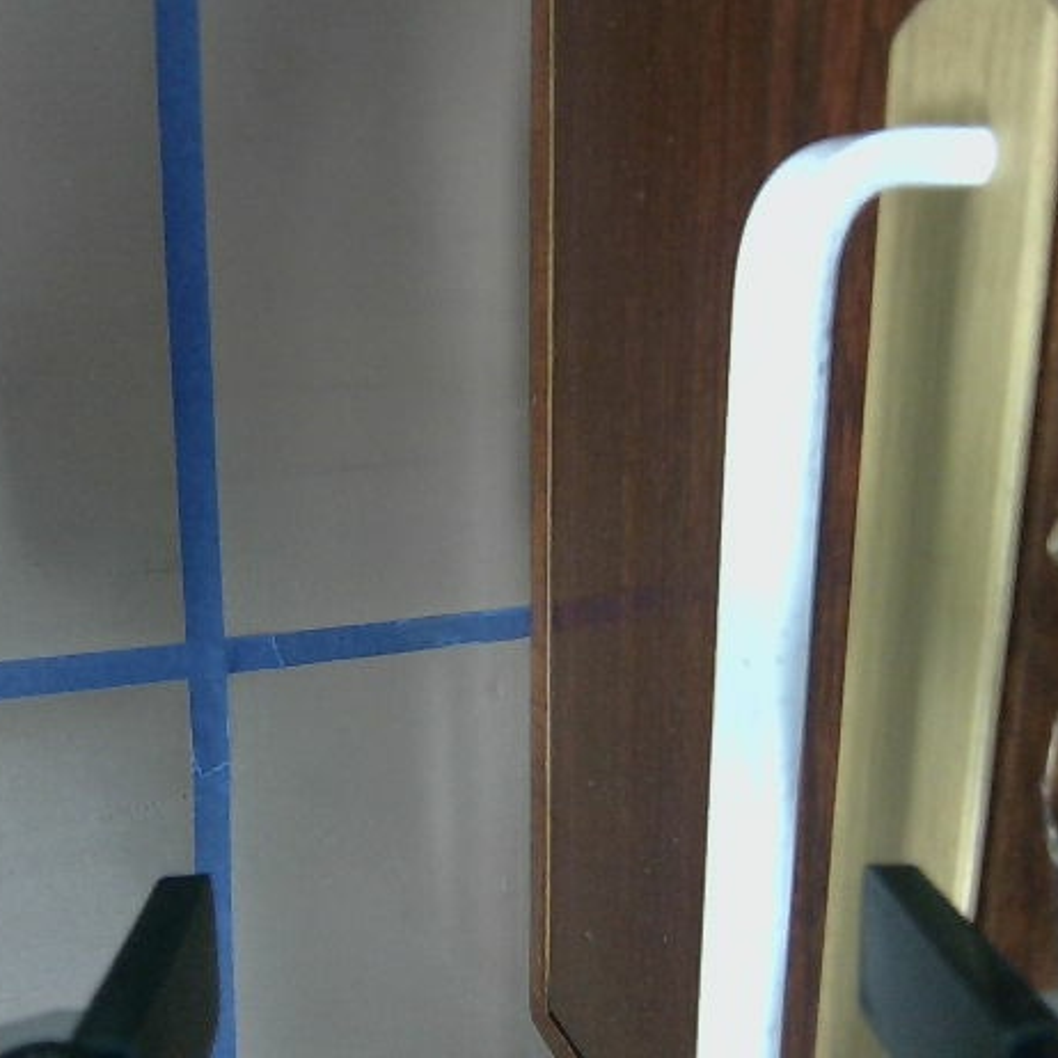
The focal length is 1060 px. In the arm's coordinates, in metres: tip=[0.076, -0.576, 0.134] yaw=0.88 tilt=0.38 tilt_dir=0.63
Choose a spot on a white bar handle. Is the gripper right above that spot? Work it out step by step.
White bar handle: pixel (775, 603)
Spot straight below the gripper: (305, 625)
Offset right in the image ≈ 0.031 m
Offset up in the image ≈ 0.045 m
Image right, in the arm's axes = (cos(yaw), sin(yaw)) = (cos(0.88), sin(0.88)) = (0.637, 0.771)
Image up, in the arm's axes = (-sin(yaw), cos(yaw)) = (-0.771, 0.637)
Move = offset right · image right + offset up · image up = 0.031 · (0.637, 0.771) + 0.045 · (-0.771, 0.637) = (-0.015, 0.053) m
New position = tip + move = (0.076, -0.576) + (-0.015, 0.053) = (0.061, -0.523) m
Distance to move = √((-0.015)² + 0.053²) = 0.055 m
Lined up (within 0.02 m)? 0.055 ≥ 0.02, so no
